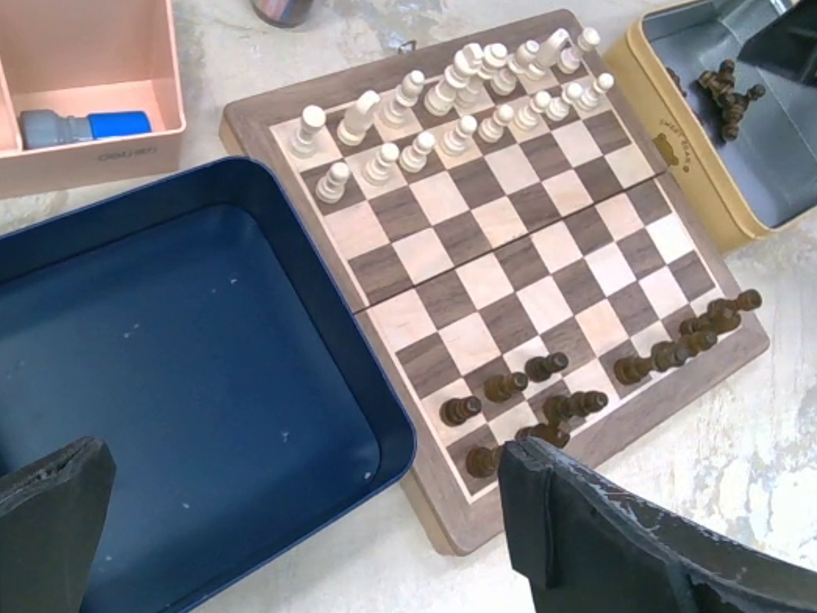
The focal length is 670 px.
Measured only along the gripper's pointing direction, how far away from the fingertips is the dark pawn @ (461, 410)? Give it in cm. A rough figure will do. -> about 14 centimeters
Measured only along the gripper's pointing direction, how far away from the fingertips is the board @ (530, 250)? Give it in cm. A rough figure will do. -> about 24 centimeters
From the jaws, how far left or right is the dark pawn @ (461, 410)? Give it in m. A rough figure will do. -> right 0.07 meters
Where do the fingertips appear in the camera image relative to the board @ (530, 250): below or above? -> below
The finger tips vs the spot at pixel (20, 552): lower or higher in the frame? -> higher
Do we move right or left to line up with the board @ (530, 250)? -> right
